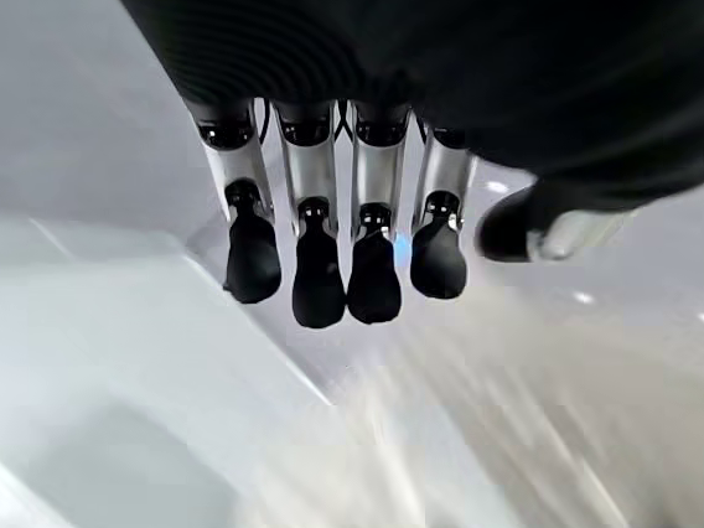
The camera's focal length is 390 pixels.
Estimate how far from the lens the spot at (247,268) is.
11.5 centimetres, roughly.

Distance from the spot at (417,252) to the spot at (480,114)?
7.1 centimetres

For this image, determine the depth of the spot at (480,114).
The depth is 6.7 centimetres.

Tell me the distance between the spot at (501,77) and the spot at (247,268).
Just about 8.2 centimetres.

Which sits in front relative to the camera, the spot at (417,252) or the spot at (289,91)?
It looks like the spot at (289,91) is nearer.

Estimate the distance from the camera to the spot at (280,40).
7.1 centimetres or so.

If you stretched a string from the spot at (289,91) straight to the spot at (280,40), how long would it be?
It's about 1.3 centimetres.

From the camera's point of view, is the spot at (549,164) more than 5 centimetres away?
yes

